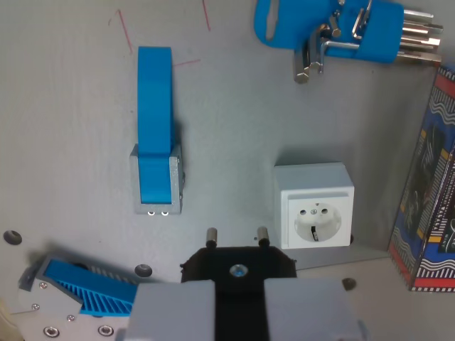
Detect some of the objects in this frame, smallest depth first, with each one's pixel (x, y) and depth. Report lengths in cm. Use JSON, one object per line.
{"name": "blue ribbed plastic part", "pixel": [297, 19], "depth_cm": 32.2}
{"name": "blue ribbed plastic part", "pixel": [156, 126], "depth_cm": 34.9}
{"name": "grey metal bracket", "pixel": [176, 172], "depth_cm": 35.5}
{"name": "white power socket", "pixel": [313, 202], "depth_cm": 35.8}
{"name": "patterned cardboard box", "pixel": [421, 246], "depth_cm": 37.0}
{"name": "blue ribbed plastic part", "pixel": [100, 295], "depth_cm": 42.7}

